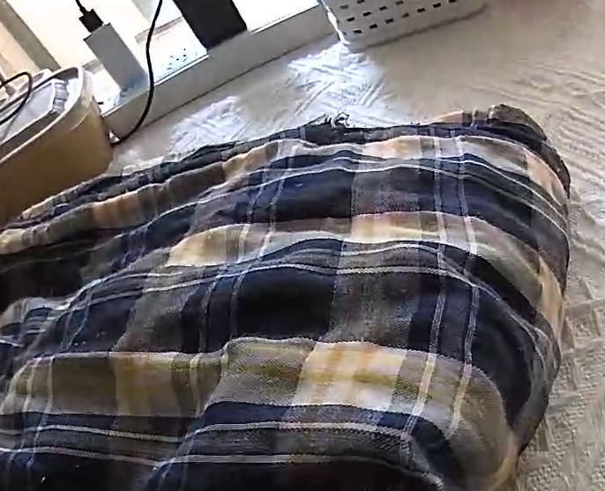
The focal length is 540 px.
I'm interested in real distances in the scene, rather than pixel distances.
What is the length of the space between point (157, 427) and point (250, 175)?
0.072 m

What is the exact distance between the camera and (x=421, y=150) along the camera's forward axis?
0.135m

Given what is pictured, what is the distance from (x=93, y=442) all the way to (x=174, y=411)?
1.9cm

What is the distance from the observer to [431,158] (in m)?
0.131

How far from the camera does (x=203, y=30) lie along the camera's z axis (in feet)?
1.251

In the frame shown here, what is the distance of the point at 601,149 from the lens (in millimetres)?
182

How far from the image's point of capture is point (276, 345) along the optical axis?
95 millimetres

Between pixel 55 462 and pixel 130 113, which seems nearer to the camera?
pixel 55 462

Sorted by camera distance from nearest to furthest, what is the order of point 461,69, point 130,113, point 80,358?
point 80,358, point 461,69, point 130,113

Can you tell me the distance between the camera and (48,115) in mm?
341

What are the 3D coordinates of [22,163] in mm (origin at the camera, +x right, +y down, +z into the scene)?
(-183, -64, 330)

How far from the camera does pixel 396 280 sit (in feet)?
0.321

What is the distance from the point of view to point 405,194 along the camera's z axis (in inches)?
4.74

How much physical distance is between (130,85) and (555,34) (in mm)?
310

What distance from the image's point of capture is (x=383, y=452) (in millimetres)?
74

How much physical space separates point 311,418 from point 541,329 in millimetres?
50

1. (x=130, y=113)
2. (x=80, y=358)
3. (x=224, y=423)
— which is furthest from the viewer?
(x=130, y=113)

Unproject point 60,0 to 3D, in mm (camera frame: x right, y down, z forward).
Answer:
(-863, -1013, 1820)

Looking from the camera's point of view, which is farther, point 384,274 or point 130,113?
point 130,113

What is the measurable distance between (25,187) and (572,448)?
1.170ft

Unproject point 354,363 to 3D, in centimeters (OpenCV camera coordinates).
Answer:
(0.9, 1.9, 8.9)

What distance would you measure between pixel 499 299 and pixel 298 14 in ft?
1.097

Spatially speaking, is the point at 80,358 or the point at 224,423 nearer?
the point at 224,423
